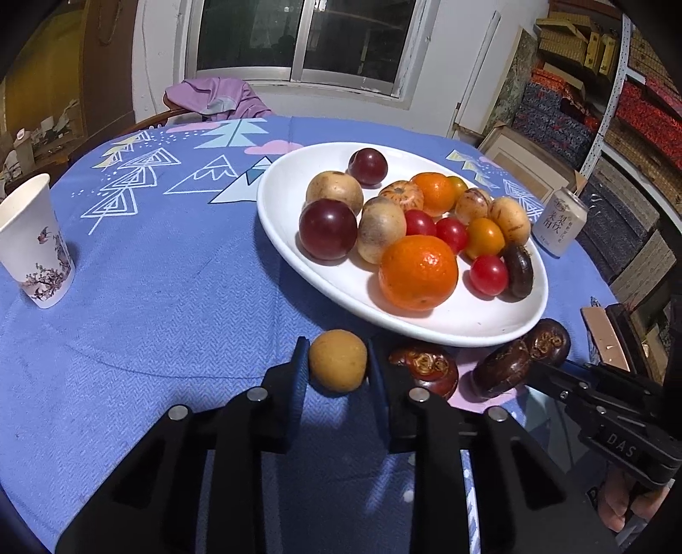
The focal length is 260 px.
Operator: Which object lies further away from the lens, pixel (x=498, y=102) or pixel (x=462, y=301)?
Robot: pixel (x=498, y=102)
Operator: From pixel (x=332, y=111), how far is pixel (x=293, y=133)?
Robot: approx. 93.2 cm
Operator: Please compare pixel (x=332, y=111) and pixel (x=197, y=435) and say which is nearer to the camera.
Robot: pixel (x=197, y=435)
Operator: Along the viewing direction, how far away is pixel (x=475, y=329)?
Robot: approx. 14.7 cm
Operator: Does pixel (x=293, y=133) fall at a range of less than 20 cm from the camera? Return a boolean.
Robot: false
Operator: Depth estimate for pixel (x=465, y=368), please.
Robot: approx. 14.5 cm
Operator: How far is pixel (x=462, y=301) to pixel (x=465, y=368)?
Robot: approx. 5.1 cm
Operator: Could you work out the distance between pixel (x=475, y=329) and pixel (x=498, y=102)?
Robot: approx. 162.3 cm
